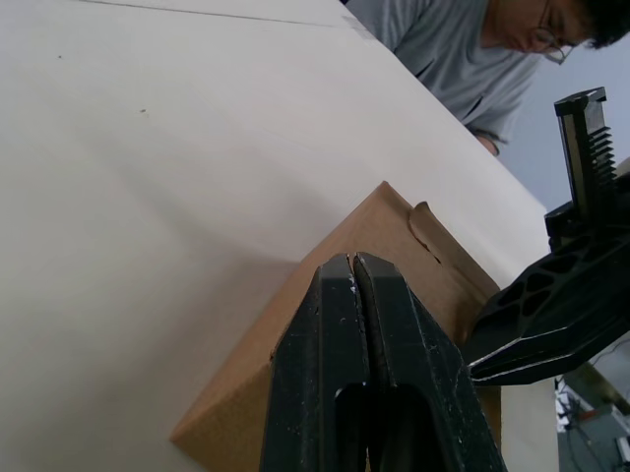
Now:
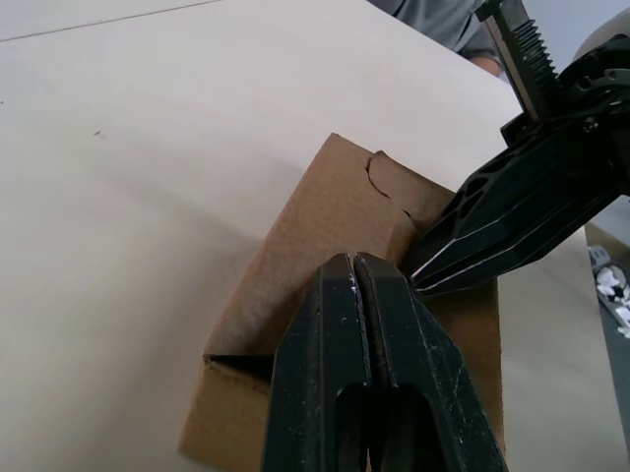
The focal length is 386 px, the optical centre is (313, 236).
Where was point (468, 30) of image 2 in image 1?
[475, 110]
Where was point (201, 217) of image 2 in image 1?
[231, 227]
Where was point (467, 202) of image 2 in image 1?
moved
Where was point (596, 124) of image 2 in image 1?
out of view
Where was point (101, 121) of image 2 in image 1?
[149, 105]
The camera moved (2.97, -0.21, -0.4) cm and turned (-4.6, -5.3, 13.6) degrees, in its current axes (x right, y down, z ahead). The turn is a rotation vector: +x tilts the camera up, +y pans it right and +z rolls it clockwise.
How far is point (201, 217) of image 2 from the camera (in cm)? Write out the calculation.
Match in image 1: (231, 227)
Lens distortion: small
With the camera's turn undone = (231, 227) rotated by (4.6, 5.3, -13.6) degrees = (264, 212)
Disparity in x = 264 - 201 = 63 px
Pixels from centre = 264 - 313 = -49 px
Depth = (focal length · move right - pixels from centre · move ahead) / disparity = (386 · 2.97 - (-49) · (-0.4)) / 63 = (1146.42 - 19.6) / 63 = 1126.82 / 63 = 17.9 cm
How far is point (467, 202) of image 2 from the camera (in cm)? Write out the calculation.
Match in image 1: it moved, so can't triangulate
Estimated depth ≈ 11.6 cm
